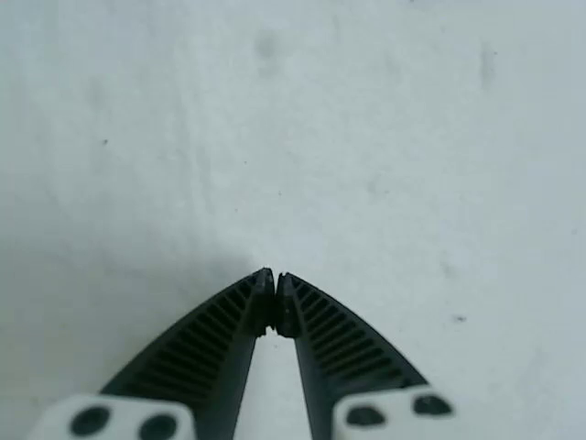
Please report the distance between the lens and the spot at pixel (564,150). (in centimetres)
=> I'd say 22.4 cm.
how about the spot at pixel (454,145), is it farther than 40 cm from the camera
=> No.
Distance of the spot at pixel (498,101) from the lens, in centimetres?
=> Around 20.6 cm.
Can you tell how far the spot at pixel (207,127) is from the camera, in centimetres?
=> Maybe 15.5 cm.
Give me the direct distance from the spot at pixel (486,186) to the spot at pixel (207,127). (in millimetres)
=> They're about 140 mm apart.
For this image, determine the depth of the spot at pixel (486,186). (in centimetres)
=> That's 20.8 cm.
